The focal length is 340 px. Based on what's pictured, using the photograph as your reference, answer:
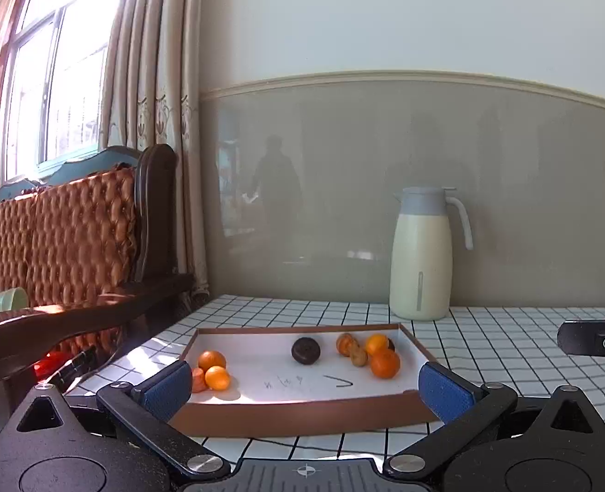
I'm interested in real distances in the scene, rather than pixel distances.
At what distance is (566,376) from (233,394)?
19.51 inches

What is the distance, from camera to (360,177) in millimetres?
803

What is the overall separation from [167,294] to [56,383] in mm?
330

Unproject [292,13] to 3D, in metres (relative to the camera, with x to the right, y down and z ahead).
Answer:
(-0.029, -0.651, 0.803)

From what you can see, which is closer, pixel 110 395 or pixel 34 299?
pixel 110 395

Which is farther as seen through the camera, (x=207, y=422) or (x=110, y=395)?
(x=207, y=422)

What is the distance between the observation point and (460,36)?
0.702 metres

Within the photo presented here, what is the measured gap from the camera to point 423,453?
60 millimetres

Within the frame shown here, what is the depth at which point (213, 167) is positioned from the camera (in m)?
0.890

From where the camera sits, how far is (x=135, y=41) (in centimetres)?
80.5

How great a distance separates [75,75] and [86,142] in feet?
1.205

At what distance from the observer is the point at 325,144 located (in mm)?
814

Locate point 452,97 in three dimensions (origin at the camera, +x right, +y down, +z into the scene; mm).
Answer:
(356, -366, 722)

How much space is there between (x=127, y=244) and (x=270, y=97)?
50.5cm

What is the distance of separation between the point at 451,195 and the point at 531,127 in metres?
0.289

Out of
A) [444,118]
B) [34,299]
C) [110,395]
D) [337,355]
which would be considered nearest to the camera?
[110,395]

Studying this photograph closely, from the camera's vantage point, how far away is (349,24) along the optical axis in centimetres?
77.1

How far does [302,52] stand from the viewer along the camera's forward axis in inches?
31.95

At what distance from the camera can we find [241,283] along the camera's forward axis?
90.9cm

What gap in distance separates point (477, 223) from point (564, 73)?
51.8cm

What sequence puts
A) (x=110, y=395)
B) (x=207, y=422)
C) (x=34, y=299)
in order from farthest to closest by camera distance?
(x=34, y=299)
(x=207, y=422)
(x=110, y=395)

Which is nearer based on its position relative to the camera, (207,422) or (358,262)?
(207,422)

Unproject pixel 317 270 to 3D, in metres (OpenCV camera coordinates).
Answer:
(0.037, 0.061, 0.852)
